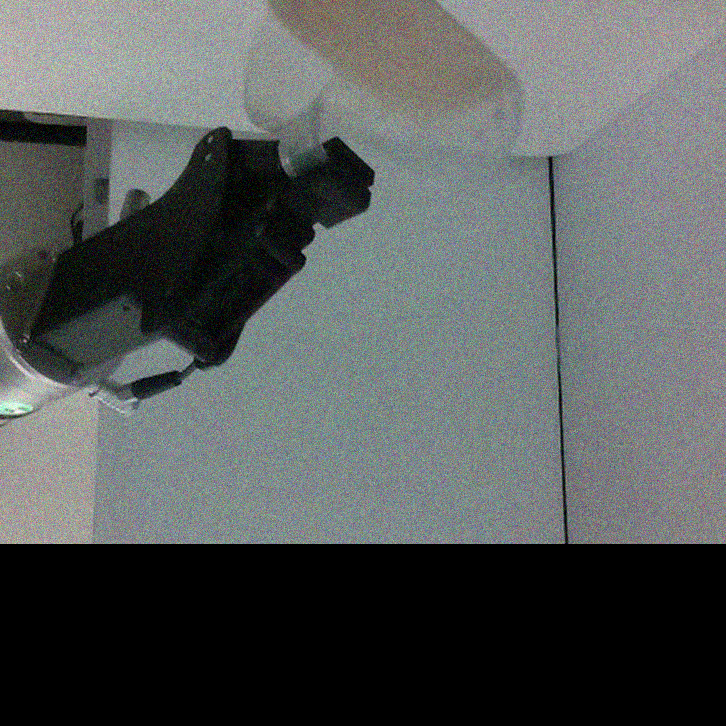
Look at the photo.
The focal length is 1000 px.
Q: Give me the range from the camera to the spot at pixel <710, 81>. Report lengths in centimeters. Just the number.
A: 69.0
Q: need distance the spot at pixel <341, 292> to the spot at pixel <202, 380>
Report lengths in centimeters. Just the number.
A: 14.0
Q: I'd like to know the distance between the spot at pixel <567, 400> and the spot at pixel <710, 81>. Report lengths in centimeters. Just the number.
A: 31.6
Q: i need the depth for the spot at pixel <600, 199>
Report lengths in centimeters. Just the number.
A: 84.5
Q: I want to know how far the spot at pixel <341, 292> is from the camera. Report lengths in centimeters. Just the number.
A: 86.3
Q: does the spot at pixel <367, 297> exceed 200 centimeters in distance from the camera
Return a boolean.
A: False
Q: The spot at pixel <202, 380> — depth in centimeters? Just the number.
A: 81.4
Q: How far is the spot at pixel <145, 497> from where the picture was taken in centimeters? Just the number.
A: 78.2
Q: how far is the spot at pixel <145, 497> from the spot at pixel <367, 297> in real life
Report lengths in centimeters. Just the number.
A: 24.4
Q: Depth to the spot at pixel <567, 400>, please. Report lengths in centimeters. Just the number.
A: 87.6
